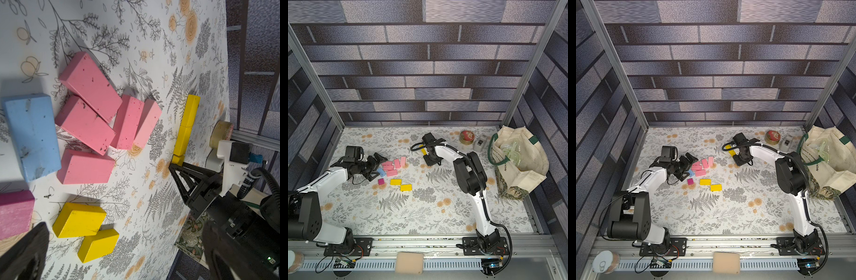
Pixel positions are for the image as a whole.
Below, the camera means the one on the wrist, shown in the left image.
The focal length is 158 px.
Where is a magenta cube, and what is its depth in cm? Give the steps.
Pixel: (8, 215)
Opposite edges: (4, 192), (10, 236)
Apparent size = sqrt((10 - 4)^2 + (236 - 192)^2) = 44 px
True size: about 3.3 cm
Distance from the camera = focal length * true size / apparent size = 158 * 3.3 / 44 = 11.8 cm
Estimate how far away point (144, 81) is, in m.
0.21
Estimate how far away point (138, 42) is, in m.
0.18
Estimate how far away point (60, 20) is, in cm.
11.9
